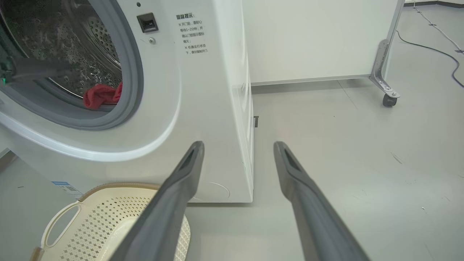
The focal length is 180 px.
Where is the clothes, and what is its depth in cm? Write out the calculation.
Pixel: (101, 96)
Opposite edges: (102, 84), (103, 104)
Span in the image = √((103 - 102)² + (104 - 84)²) = 20 px
Physical span ≈ 4.6 cm
Depth = focal length × physical span / span in the image = 180 × 4.6 / 20 = 41.4 cm
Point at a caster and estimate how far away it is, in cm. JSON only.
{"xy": [388, 100], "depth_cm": 69.5}
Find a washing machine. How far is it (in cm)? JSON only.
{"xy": [203, 108], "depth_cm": 28.5}
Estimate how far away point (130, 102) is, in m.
0.30
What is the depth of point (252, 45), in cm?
75.7
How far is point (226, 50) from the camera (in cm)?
23.8
